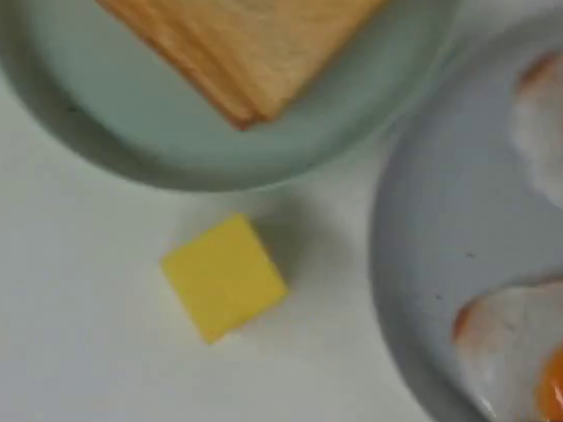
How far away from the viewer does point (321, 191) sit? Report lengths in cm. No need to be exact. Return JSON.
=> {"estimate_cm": 37}
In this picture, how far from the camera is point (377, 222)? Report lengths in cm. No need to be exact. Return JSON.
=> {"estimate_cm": 35}
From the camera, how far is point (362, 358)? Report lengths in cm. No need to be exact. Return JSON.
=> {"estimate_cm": 36}
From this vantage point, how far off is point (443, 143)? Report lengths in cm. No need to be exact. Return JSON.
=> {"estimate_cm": 36}
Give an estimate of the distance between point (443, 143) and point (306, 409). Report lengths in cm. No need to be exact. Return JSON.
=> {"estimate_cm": 11}
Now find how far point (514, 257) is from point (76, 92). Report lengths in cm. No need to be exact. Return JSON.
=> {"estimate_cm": 18}
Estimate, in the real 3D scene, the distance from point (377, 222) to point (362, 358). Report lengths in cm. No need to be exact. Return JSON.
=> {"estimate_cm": 5}
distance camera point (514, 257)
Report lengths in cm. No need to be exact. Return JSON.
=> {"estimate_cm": 36}
